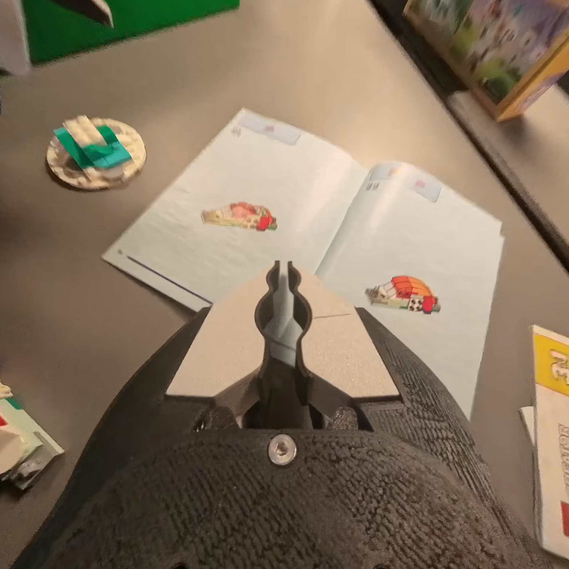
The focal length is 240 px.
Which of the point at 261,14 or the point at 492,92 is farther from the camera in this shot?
the point at 261,14

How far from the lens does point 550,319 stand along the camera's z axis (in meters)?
0.178

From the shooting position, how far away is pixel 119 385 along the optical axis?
5.16 inches

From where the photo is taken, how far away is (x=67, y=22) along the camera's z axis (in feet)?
0.637

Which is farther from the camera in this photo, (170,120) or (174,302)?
(170,120)

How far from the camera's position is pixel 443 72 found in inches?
10.74

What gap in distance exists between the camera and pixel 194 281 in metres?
0.155

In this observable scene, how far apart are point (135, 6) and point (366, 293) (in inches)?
12.55

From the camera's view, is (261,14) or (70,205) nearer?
(70,205)

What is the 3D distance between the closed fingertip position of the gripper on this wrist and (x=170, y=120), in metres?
0.164

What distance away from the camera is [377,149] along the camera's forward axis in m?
0.218

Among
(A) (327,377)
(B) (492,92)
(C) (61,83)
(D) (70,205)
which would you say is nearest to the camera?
(A) (327,377)

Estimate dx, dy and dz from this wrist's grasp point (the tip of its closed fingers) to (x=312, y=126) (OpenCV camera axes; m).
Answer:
(0.026, -0.130, 0.065)

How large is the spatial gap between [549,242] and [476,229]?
73mm

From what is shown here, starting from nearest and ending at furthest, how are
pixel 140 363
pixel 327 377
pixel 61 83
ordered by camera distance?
pixel 327 377 → pixel 140 363 → pixel 61 83

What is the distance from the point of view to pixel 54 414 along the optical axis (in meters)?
0.123

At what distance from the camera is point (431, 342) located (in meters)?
0.155

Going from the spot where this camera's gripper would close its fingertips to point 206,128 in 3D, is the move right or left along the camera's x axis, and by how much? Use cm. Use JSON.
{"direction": "left", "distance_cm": 6.6}

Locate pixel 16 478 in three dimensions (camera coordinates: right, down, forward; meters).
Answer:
(-0.121, 0.088, 0.108)

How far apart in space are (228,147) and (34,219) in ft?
0.473

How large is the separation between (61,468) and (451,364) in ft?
0.726

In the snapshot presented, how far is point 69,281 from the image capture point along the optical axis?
14.7 cm

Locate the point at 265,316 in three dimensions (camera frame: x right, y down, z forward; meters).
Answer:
(-0.008, 0.014, 0.103)

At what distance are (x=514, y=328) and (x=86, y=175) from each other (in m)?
0.322

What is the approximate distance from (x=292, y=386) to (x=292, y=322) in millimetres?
38

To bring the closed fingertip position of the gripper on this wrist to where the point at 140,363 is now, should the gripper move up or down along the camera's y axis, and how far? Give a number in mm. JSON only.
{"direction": "down", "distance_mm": 58}

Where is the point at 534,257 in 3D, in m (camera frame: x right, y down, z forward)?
(0.206, -0.022, 0.197)
